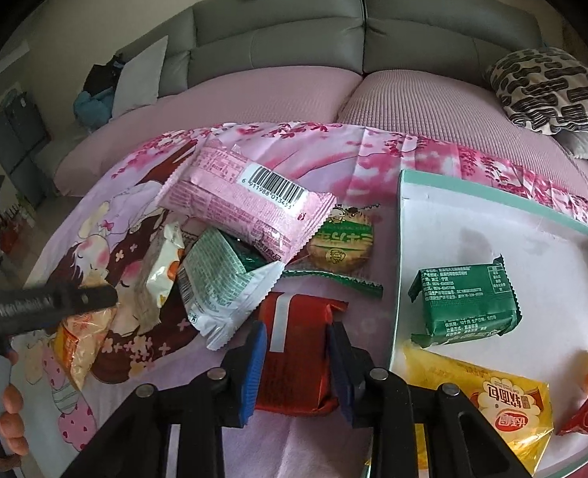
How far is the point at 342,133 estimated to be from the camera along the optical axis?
0.30 metres

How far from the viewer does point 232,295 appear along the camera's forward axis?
13.0 cm

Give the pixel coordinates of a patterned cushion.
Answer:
(547, 88)

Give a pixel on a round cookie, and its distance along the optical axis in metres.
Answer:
(341, 242), 0.162 metres

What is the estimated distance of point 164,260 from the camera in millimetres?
150

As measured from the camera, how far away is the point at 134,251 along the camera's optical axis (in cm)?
21.8

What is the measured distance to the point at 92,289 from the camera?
128 millimetres

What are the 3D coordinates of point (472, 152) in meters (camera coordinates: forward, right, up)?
(0.247, 0.236, 0.123)

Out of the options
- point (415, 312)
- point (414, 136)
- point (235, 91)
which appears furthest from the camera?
point (235, 91)

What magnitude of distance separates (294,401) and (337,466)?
52mm

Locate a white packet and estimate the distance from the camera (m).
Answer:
(163,270), 0.149 m

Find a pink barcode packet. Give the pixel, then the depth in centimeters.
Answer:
(246, 206), 14.1 centimeters

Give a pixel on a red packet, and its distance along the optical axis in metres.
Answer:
[297, 365], 0.104 metres

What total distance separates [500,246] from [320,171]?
188mm

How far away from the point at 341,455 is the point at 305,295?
9.6 centimetres

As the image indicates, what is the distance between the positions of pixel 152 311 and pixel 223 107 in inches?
19.65

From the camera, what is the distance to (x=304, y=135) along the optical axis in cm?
30.1

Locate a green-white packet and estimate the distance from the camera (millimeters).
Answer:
(222, 285), 129 millimeters

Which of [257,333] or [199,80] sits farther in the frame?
[199,80]

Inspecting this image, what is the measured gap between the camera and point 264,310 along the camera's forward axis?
0.13 meters

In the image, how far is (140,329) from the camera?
0.16 m

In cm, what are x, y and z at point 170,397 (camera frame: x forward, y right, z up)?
(6.1, -4.2, -5.1)

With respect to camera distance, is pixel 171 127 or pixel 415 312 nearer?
pixel 415 312
